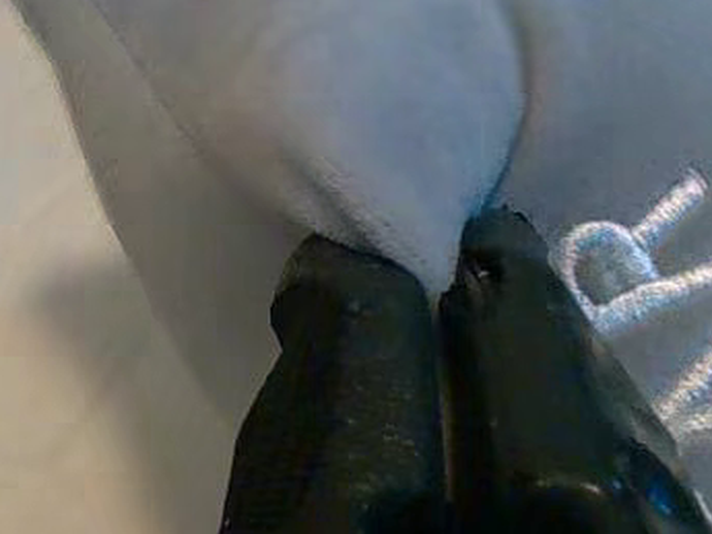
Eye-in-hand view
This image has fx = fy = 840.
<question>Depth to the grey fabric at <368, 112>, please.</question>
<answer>0.088 m</answer>
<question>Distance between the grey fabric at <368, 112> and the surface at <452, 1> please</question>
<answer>0.030 m</answer>
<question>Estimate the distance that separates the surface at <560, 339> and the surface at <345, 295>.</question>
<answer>0.018 m</answer>
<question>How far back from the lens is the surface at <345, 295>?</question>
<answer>0.074 m</answer>
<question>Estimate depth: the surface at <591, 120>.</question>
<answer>0.111 m</answer>
